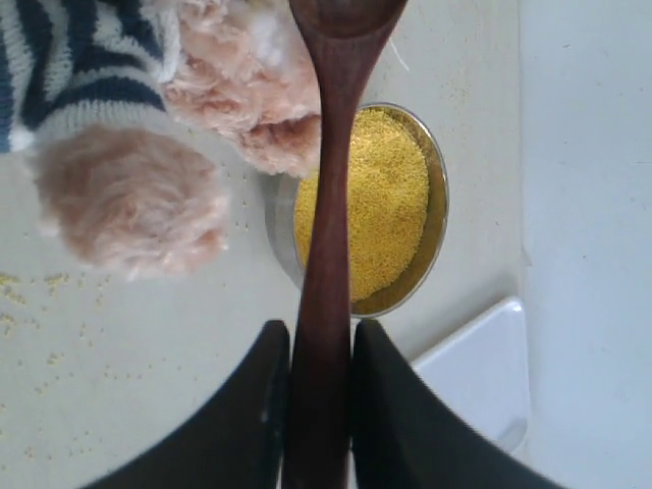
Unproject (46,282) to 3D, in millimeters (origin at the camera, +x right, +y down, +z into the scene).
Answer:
(-144, 31, 264)

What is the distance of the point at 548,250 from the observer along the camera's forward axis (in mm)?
544

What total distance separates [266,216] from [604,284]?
0.365 m

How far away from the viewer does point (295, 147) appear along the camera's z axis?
0.733 ft

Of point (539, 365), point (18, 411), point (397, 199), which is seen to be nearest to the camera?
point (18, 411)

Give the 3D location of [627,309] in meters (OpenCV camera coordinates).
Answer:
(0.296, 0.084, 0.494)

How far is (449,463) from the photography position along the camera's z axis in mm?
65

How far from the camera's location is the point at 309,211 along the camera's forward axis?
1.015ft

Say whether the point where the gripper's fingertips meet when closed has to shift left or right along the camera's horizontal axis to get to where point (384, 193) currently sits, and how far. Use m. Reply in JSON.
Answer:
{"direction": "right", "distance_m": 0.043}

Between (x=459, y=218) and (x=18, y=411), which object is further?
(x=459, y=218)

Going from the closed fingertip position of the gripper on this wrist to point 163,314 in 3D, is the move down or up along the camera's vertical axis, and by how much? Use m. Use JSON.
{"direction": "down", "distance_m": 0.023}

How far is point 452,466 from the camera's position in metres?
0.064

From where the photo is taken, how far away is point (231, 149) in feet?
1.055

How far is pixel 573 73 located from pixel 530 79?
4.3 centimetres

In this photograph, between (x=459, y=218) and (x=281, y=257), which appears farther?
(x=459, y=218)

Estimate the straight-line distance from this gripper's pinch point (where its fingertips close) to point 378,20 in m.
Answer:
0.082

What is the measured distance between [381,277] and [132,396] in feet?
0.581

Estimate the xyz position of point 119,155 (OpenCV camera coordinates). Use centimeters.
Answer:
(-5.3, -1.8, 13.1)

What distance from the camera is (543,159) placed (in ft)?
1.720

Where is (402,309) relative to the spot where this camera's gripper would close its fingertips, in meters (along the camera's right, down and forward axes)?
(0.071, 0.045, 0.327)

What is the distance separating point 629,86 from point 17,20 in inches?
18.63

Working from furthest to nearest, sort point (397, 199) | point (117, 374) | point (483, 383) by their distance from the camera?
1. point (483, 383)
2. point (397, 199)
3. point (117, 374)

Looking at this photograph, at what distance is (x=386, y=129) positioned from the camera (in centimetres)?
33.3

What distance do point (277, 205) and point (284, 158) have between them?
0.073 meters

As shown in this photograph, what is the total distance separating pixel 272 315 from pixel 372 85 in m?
0.190

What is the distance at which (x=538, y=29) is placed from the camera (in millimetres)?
496
